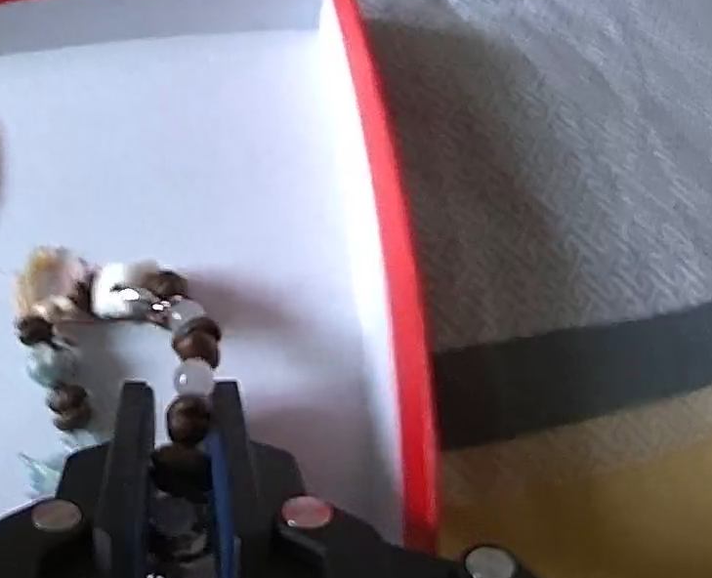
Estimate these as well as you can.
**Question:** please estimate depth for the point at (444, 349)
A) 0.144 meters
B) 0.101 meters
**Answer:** A

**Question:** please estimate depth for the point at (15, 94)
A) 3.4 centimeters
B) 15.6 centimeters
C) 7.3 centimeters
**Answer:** B

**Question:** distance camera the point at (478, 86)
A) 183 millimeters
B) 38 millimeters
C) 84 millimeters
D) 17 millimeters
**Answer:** A

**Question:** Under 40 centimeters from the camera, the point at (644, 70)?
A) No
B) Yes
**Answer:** B

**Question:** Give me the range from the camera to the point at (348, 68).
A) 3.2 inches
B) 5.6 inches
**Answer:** B

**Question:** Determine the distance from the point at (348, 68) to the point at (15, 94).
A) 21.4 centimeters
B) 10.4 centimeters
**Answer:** B

